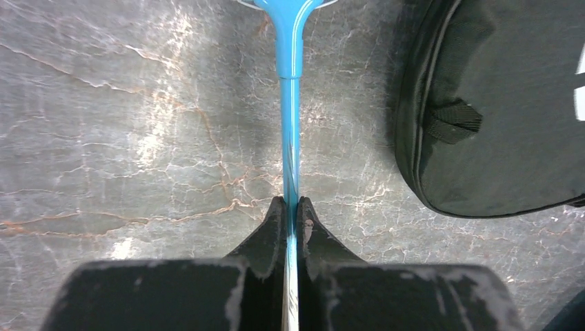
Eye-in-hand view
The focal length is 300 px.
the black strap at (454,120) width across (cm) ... 2.7
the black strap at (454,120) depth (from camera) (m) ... 0.143
